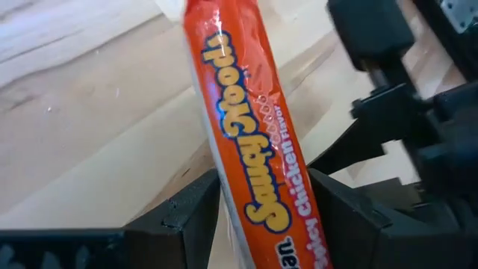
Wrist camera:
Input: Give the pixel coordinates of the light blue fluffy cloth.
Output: I can't answer that: there isn't a light blue fluffy cloth in the photo.
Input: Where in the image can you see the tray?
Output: I can't see the tray here.
Input: If I wanted my jaws lined up with the orange crinkly plastic noodle packet at 250,142, how far would I slide sideways? Roughly is fine. Tell me briefly.
Output: Estimate: 7 mm to the left.
